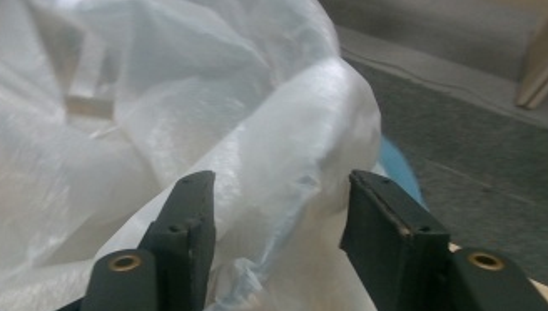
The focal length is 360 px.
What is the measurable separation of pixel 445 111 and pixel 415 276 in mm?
1460

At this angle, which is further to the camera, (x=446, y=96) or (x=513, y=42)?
(x=513, y=42)

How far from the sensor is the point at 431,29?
171.9cm

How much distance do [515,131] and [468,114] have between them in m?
0.160

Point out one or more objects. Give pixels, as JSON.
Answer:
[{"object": "white bag", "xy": [62, 139]}]

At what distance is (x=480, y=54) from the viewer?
5.319 ft

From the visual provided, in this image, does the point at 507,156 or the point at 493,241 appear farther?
the point at 507,156

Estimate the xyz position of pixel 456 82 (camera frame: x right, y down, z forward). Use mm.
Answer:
(719, -285, 1499)

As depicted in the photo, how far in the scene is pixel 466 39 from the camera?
1.685 meters

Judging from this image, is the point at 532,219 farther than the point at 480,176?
No

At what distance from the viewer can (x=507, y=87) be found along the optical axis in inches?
58.92

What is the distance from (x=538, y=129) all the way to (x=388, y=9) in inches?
33.32

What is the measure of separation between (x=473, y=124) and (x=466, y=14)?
0.743 metres

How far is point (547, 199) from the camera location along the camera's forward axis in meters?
1.177

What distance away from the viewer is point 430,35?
1687 mm

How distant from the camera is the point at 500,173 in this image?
1228 mm

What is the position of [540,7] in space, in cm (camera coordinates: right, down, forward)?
(82.4, -45.8, 120.8)

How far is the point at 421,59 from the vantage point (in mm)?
1577
